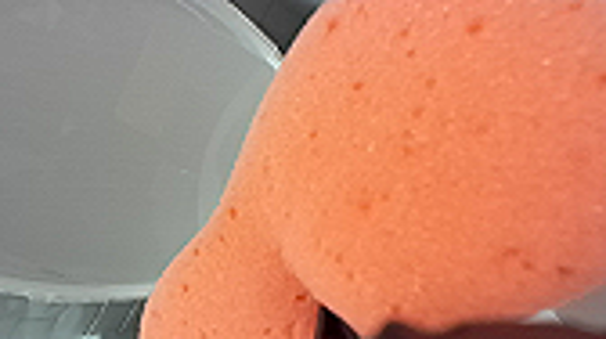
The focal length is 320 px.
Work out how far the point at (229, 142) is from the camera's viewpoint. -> approximately 37.5cm
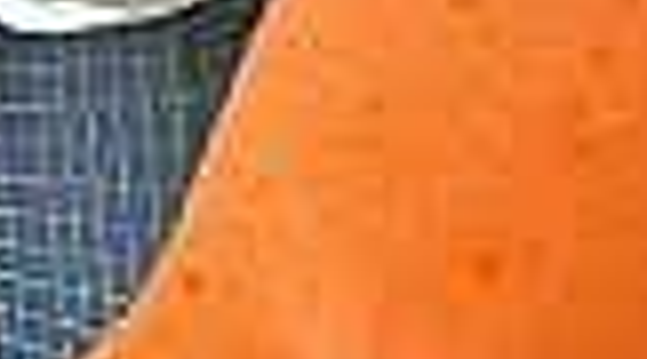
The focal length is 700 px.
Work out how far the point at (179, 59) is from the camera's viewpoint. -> approximately 82.0cm
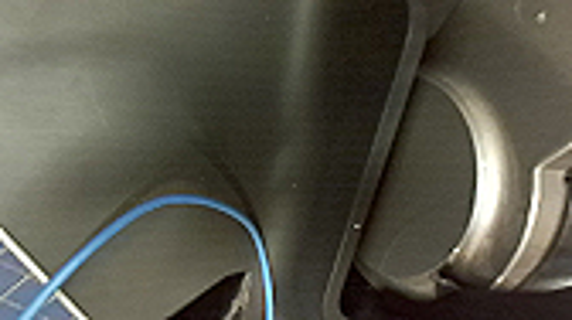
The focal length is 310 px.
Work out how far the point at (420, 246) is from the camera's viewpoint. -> approximately 13.0cm
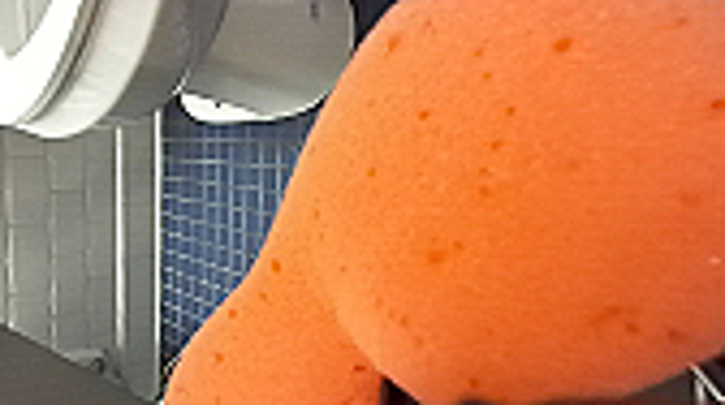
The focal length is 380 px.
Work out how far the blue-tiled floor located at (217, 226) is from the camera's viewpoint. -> approximately 96.2cm
